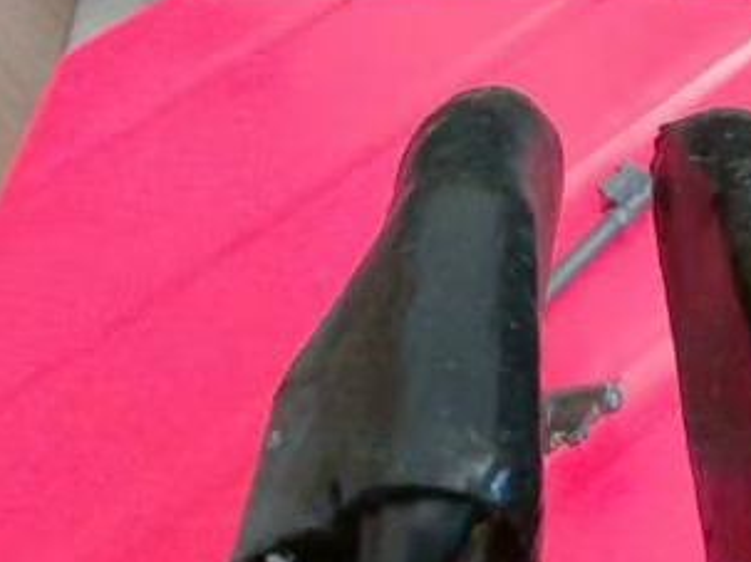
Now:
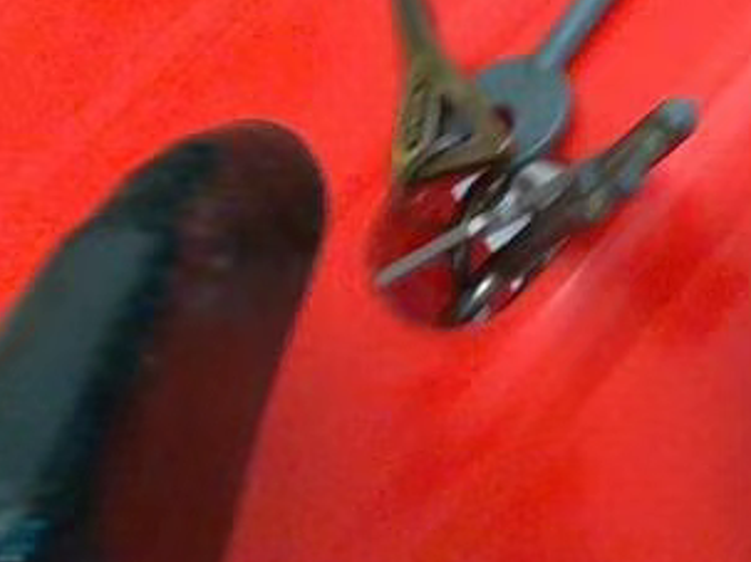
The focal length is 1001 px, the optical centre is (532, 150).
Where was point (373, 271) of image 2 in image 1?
hidden
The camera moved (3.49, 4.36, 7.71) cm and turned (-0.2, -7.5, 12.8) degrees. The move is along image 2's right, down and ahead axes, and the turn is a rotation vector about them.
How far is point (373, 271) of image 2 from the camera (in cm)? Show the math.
In image 1: hidden, so can't triangulate
Depth ≈ 13.5 cm
